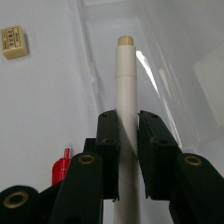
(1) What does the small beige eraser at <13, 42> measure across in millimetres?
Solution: My estimate is 25 mm.
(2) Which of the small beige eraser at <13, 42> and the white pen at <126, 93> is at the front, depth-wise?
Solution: The white pen is closer to the camera.
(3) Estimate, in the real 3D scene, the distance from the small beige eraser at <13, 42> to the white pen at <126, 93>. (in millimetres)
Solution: Just about 171 mm.
